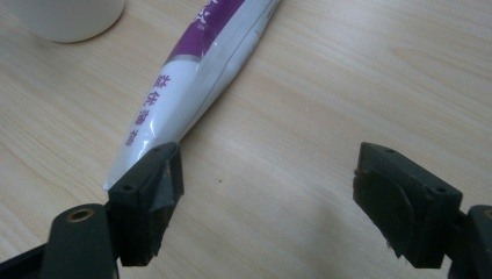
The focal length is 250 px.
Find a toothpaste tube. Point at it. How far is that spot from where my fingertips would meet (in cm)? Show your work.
Where the fingertips would meet: at (265, 154), depth ~ 11.2 cm
Toothpaste tube: at (219, 38), depth ~ 14.1 cm
Ahead = object depth - fingertip depth = 14.1 - 11.2 = 2.9 cm
Right of the fingertips ~ -2.3 cm
Down from the fingertips ~ -6.3 cm
Straight-line distance = sqrt(ahead**2 + right**2 + down**2) = sqrt(2.9**2 + (-2.3)**2 + (-6.3)**2) = 7.3 cm
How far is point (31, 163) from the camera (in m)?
0.14
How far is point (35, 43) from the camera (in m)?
0.18
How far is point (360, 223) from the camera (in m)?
0.12
